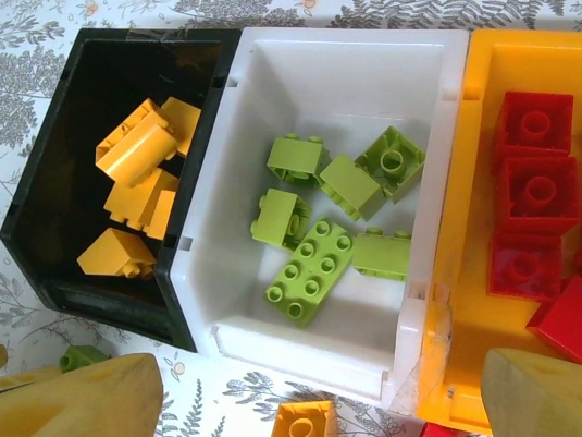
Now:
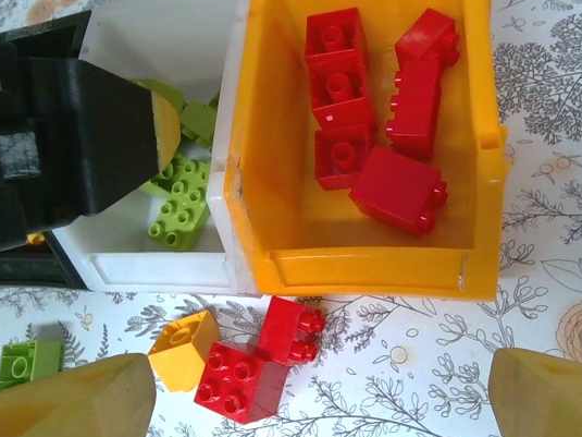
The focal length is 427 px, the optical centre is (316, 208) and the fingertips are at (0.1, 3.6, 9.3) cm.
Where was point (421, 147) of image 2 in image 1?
out of view
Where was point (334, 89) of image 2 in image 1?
[536, 197]
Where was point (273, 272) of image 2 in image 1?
[445, 408]
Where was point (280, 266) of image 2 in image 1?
[453, 402]
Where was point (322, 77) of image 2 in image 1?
[521, 177]
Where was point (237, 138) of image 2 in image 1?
[448, 265]
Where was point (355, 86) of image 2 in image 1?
[562, 198]
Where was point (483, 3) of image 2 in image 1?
out of view
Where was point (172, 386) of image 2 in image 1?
out of view
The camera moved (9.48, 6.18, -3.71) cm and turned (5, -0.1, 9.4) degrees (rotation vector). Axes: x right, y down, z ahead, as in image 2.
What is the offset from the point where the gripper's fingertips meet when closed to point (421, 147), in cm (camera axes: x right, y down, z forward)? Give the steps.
Same point in image 1: out of view, so can't triangulate
Estimated depth ≈ 23.5 cm
Right of the camera = (x - centre x) * depth / focal length = (421 - 316) * 23.5 / 427 = 5.8 cm
Down from the camera = (y - centre y) * depth / focal length = (147 - 208) * 23.5 / 427 = -3.4 cm
From the fingertips = (right, down, depth) - fingertips = (5.8, -3.4, 23.5) - (0.1, 3.6, 9.3) = (5.7, -7.0, 14.2) cm
If I closed now, would that point be between the fingertips? no
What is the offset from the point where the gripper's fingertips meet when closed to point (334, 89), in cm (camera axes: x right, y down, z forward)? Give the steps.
Same point in image 1: (536, 197)
Lens distortion: small
With the camera's turn undone = (536, 197) rotated by (-5, 0.1, -9.4) degrees = (535, 198)
Disparity in x = 535 - 334 = 201 px
Pixels from centre = 535 - 316 = 219 px
Depth = (focal length * move right - pixels from centre * move ahead) / disparity = (427 * 9.48 - 219 * (-3.71)) / 201 = (4047.96 - (-812.49)) / 201 = 4860.45 / 201 = 24.2 cm
Right of the camera = (x - centre x) * depth / focal length = (334 - 316) * 24.2 / 427 = 1.0 cm
Down from the camera = (y - centre y) * depth / focal length = (89 - 208) * 24.2 / 427 = -6.7 cm
From the fingertips = (right, down, depth) - fingertips = (1.0, -6.7, 24.2) - (0.1, 3.6, 9.3) = (0.9, -10.3, 14.9) cm
If I closed now, would that point be between the fingertips? no
